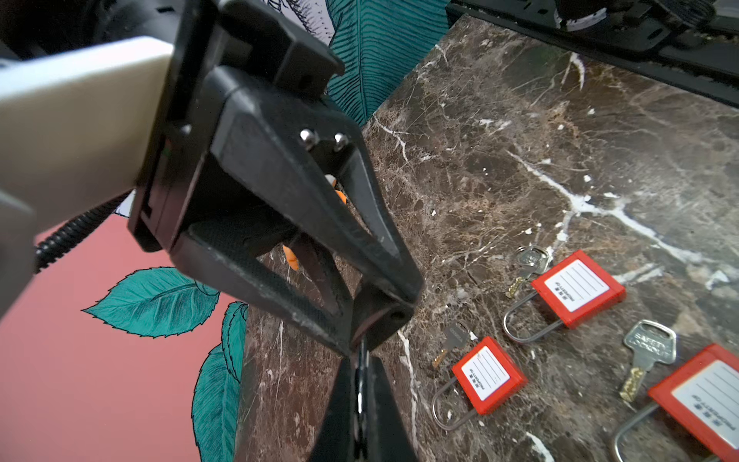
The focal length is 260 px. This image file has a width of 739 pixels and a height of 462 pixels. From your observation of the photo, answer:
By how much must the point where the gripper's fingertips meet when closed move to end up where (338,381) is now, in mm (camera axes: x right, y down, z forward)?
(-6, -4, -12)

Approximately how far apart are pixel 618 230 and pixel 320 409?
374 millimetres

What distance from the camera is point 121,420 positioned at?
15.59 inches

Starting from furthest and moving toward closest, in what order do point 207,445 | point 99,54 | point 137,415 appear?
point 207,445 > point 137,415 > point 99,54

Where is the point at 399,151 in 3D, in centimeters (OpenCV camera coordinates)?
(6.6, -11.6, 45.3)

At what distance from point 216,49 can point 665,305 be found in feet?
0.951

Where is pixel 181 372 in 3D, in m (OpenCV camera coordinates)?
(-0.336, 0.263, 0.484)

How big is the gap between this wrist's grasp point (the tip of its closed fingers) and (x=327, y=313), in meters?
0.023

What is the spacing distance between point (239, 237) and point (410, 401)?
26.0 centimetres

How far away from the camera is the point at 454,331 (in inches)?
10.49

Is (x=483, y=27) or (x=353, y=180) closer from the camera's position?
(x=353, y=180)

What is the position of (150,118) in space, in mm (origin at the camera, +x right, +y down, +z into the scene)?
(-68, -31, 83)

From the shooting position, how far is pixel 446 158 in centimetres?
37.3

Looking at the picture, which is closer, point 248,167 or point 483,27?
point 248,167

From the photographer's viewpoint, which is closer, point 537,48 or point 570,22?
point 570,22

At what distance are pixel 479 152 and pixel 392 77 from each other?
1.165 feet

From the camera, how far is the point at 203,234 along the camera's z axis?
0.300 feet

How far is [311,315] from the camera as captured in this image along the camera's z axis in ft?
0.316

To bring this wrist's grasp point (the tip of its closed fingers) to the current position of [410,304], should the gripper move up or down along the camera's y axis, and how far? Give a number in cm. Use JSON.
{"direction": "up", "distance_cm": 2.5}

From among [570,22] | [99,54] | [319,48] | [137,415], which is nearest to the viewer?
[99,54]

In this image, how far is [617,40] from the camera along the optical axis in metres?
0.264

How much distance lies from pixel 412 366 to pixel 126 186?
0.938 ft

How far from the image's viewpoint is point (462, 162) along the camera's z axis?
34.9 centimetres

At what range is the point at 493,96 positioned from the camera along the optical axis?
0.358 m

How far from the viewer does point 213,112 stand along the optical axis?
0.237 feet

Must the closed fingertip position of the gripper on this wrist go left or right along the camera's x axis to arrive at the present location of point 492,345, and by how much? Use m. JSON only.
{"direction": "right", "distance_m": 0.114}

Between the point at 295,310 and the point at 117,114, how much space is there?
0.252ft
